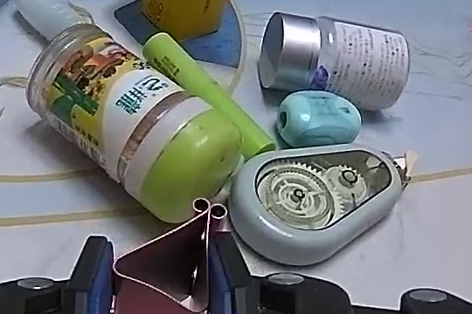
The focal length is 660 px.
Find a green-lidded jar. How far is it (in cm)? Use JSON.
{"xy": [134, 112], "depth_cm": 24.1}
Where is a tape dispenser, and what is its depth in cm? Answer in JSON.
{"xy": [309, 203], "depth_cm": 26.2}
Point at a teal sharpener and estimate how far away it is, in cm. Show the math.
Position in the image: (318, 120)
Edge pixels: (276, 119), (362, 119)
Apparent span = 362 - 276 = 86 px
Actual span ≈ 4.1 cm
Depth = focal length · actual span / apparent span = 660 · 4.1 / 86 = 31.5 cm
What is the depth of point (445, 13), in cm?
43.4
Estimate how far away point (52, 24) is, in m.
0.320
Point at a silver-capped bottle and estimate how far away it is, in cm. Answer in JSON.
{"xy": [336, 59], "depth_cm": 30.6}
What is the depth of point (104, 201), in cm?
26.1
